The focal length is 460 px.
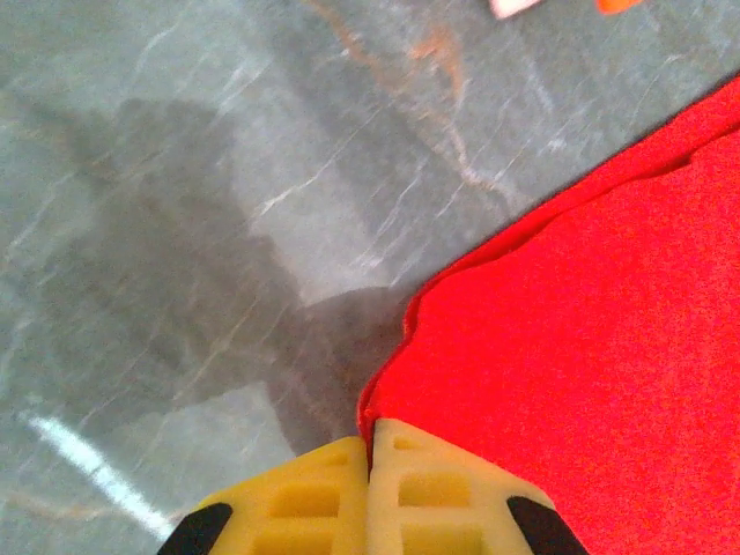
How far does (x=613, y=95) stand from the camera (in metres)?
0.139

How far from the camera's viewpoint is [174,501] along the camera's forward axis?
0.374 feet

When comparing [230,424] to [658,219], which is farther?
[658,219]

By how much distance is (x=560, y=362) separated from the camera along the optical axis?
0.142m

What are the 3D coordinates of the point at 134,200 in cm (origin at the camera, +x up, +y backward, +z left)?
(1.6, -9.5, 4.8)

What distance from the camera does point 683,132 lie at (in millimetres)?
149

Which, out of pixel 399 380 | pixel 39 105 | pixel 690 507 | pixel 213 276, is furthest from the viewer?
pixel 690 507

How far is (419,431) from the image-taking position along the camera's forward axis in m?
0.087

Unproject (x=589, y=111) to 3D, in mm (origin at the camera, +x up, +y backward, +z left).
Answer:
(51, -137, -68)

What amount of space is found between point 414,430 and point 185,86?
0.084m

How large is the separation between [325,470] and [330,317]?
0.050m

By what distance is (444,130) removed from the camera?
119 mm

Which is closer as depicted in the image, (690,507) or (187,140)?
(187,140)

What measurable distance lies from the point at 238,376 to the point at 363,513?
61mm

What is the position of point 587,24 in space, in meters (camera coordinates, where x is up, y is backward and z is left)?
(0.073, -0.129, -0.064)

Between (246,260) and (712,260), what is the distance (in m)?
0.157

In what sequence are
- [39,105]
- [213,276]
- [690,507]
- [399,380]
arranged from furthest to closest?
[690,507], [399,380], [213,276], [39,105]

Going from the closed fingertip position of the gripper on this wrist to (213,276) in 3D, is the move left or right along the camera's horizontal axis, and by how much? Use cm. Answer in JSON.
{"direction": "left", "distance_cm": 3.6}

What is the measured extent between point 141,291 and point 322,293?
4.2 cm

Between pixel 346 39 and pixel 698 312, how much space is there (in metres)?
0.150

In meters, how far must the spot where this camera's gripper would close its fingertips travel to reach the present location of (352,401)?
0.035

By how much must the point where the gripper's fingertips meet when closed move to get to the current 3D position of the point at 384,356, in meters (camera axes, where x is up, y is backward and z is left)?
(0.013, -0.035, -0.004)

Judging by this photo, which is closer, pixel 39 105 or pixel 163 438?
pixel 39 105

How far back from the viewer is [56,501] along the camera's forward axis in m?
0.103

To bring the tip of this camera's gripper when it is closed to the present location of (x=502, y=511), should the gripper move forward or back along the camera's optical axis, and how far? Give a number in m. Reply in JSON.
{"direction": "back", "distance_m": 0.034}

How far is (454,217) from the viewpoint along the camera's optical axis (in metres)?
0.127

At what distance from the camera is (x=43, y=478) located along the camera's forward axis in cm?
10.1
